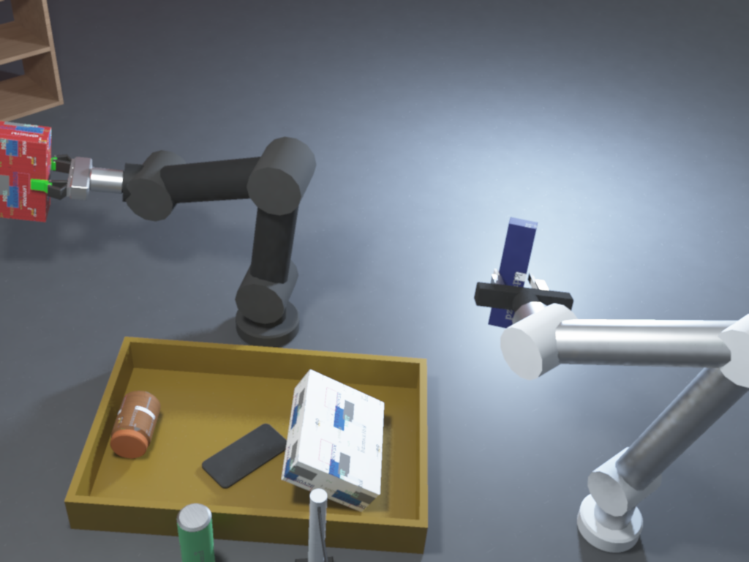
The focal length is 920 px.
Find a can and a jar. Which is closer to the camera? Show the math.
Can: pixel (195, 533), depth: about 142.9 cm
Jar: pixel (134, 424), depth: about 165.8 cm
Depths: 142.9 < 165.8
Closer to the camera: can
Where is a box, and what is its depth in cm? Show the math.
Location: (335, 441)
Endpoints: (288, 433), (381, 447)
Span in the image = sqrt((381 - 288)^2 + (447 - 433)^2) = 94 px
Real span: about 17.2 cm
Depth = focal length * real span / span in the image = 920 * 17.2 / 94 = 168.3 cm
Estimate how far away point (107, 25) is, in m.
3.079
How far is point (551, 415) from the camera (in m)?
1.839
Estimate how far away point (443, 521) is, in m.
1.626
